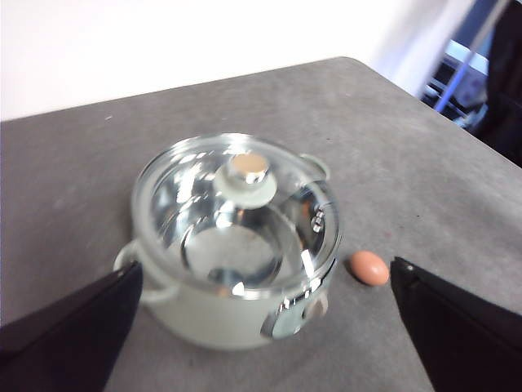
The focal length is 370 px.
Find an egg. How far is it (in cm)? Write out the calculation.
Position in the image: (369, 267)
Opposite edges: (358, 279), (380, 257)
Size in the image = √((380 − 358)² + (279 − 257)²) = 31 px
True size ≈ 4.7 cm
Distance = focal length × true size / size in the image = 370 × 4.7 / 31 = 56.1 cm
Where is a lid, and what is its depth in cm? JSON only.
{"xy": [271, 234], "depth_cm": 54.2}
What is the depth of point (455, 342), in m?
0.08
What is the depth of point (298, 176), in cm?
50.1
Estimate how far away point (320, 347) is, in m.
0.47
